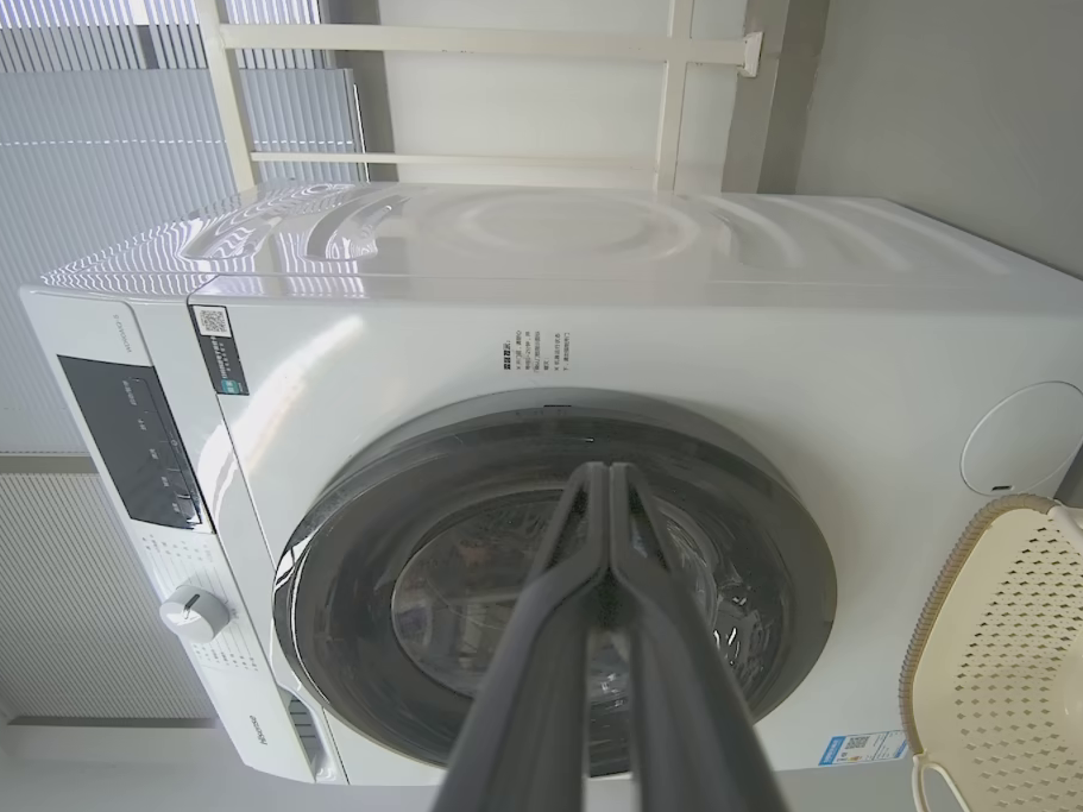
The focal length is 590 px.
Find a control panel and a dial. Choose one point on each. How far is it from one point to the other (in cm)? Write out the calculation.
Control panel: at (128, 439), depth ≈ 41.2 cm
Dial: at (191, 612), depth ≈ 47.9 cm
Difference in the image plane ≈ 15.1 cm
Depth difference = 47.9 − 41.2 = 6.7 cm
Straight-line distance = √(difference in the image plane² + depth difference²) = √(15.1² + 6.7²) = 16.5 cm
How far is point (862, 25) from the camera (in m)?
0.800
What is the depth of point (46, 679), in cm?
160.1
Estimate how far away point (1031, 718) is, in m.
0.471
